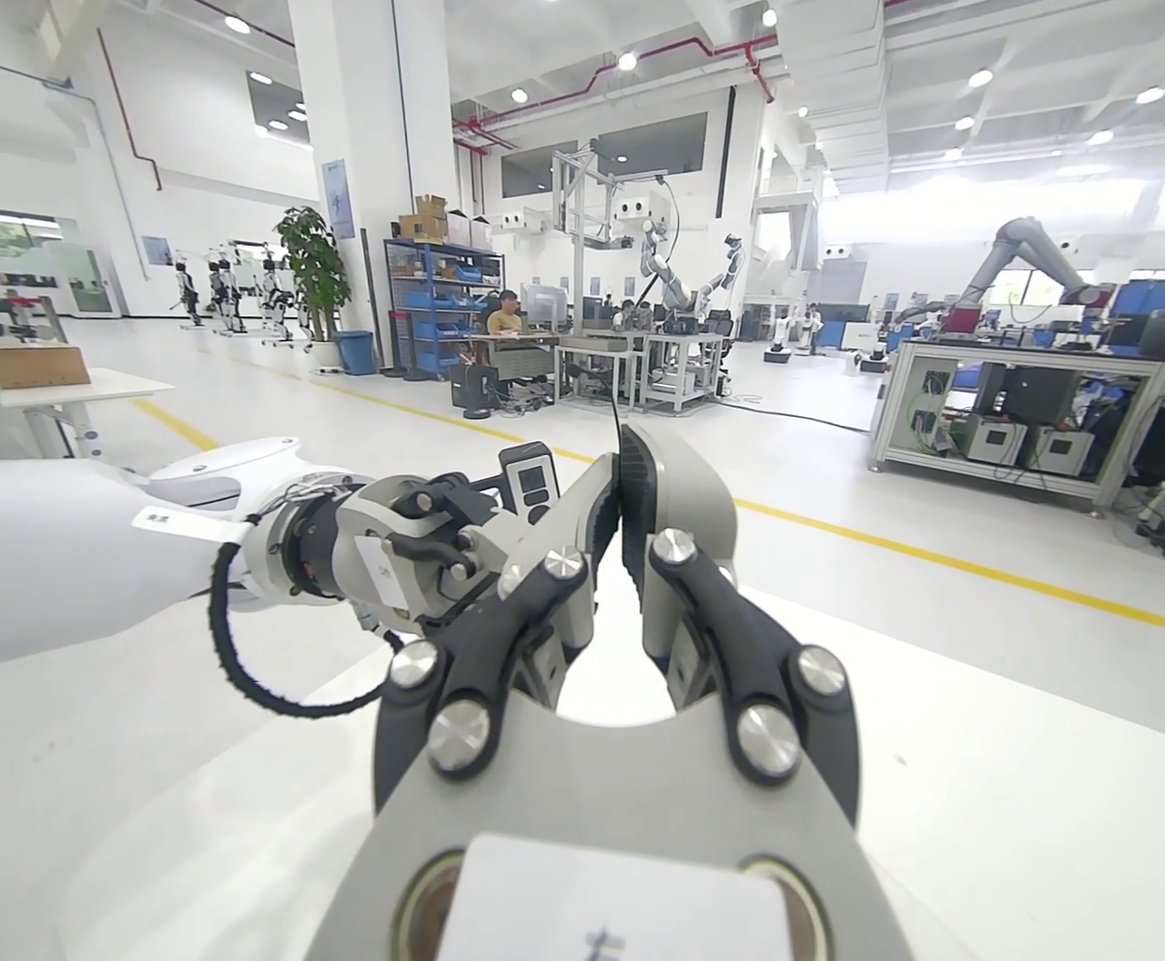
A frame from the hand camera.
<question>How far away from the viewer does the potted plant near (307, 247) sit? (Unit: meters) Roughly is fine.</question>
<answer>4.41 m</answer>
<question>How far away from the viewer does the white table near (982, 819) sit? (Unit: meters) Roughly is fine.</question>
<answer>0.34 m</answer>
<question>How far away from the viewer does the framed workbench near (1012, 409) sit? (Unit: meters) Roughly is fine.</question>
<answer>2.72 m</answer>
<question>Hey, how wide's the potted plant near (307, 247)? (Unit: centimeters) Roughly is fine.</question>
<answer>57 cm</answer>
